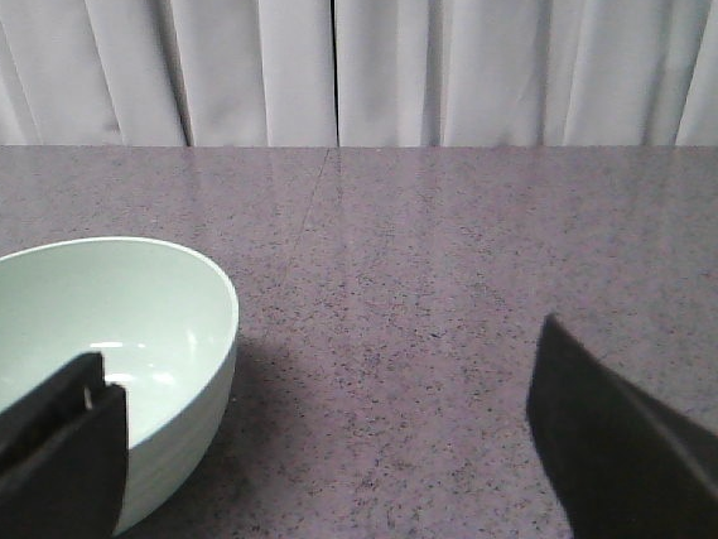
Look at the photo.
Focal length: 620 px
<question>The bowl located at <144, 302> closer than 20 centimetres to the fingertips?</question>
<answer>No.</answer>
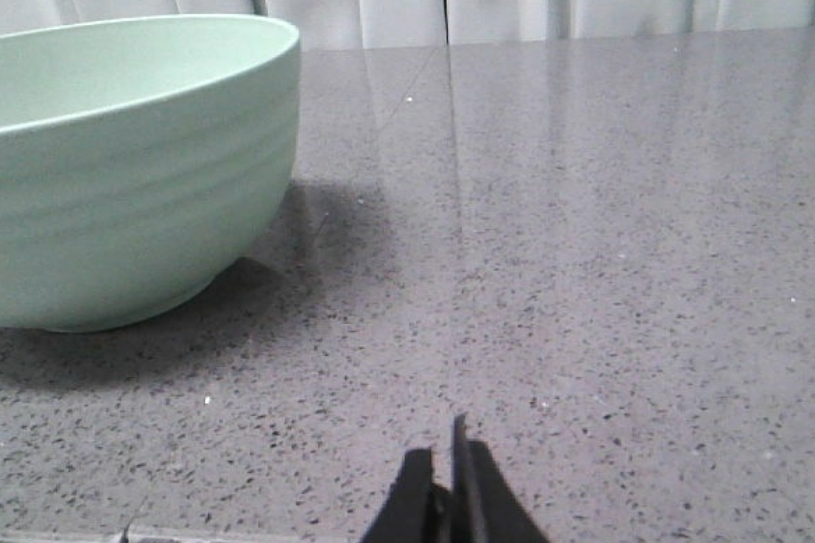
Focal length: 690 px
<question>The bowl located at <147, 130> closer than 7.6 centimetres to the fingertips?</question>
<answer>No.</answer>
